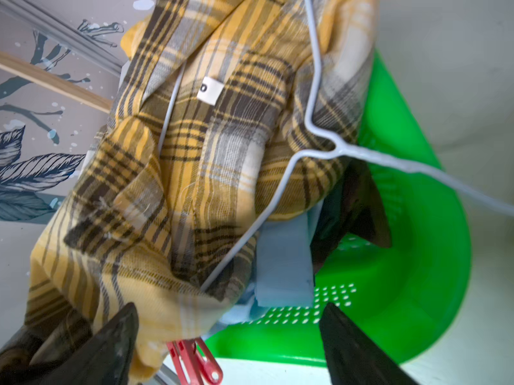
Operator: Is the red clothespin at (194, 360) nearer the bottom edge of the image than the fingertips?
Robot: Yes.
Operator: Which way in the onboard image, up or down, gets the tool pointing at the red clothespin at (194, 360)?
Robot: Down.
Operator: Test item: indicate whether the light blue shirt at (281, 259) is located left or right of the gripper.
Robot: Right.
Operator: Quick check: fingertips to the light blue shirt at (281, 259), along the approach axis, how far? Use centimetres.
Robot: 4.7 cm.
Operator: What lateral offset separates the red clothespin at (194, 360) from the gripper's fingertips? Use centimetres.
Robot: 2.2 cm to the left.
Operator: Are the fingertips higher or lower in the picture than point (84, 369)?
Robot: Higher.
